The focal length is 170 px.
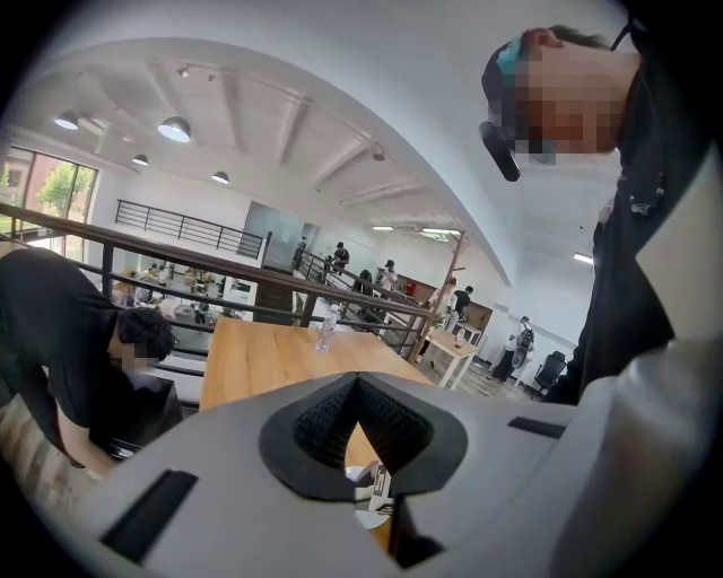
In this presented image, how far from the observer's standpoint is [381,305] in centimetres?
125.1

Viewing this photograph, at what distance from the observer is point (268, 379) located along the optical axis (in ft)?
1.521

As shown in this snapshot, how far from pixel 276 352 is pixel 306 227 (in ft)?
18.782

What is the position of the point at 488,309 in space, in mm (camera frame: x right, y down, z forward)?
(3229, 527, 3604)

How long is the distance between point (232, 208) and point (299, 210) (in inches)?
80.63

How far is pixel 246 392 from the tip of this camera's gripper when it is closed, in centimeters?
47.9

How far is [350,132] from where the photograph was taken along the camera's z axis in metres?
2.477

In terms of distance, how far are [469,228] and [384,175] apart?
8.757ft

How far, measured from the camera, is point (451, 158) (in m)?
1.101

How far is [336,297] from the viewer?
1.040 metres

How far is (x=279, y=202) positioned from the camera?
4635 millimetres

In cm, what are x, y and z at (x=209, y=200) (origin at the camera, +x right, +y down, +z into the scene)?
(-417.1, -249.4, 358.8)

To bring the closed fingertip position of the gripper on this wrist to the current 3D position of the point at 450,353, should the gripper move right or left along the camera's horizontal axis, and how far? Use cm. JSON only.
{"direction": "right", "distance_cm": 87.4}

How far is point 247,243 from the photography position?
469.7cm

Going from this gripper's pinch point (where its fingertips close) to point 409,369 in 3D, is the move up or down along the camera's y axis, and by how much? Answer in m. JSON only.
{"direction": "down", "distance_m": 0.382}

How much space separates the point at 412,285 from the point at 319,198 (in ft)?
13.441

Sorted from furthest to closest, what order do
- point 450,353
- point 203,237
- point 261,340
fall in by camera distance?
point 203,237 → point 450,353 → point 261,340

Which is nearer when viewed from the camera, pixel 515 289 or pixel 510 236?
pixel 510 236

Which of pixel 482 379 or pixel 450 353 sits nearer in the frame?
pixel 450 353

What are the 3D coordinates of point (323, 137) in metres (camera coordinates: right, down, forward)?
(-0.694, -3.097, 2.772)

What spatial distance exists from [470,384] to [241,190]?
7.029 m

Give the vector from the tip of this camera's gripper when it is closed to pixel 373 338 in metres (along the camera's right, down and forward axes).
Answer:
(0.094, 0.270, 0.975)

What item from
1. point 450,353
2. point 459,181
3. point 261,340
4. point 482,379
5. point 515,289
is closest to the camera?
point 261,340

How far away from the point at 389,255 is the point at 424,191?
2.867 metres

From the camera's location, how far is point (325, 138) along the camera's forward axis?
109.87 inches

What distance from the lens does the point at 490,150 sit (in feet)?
4.434

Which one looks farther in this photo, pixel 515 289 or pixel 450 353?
pixel 515 289
